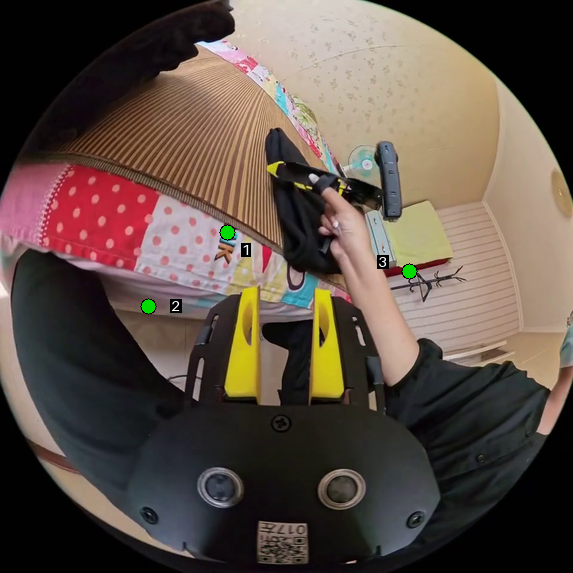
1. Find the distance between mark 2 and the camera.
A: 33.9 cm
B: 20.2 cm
B
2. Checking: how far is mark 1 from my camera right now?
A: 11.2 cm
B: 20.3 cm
B
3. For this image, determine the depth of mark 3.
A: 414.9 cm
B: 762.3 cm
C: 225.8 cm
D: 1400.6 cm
C
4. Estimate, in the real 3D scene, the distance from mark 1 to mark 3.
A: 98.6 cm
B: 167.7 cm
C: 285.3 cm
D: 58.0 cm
C
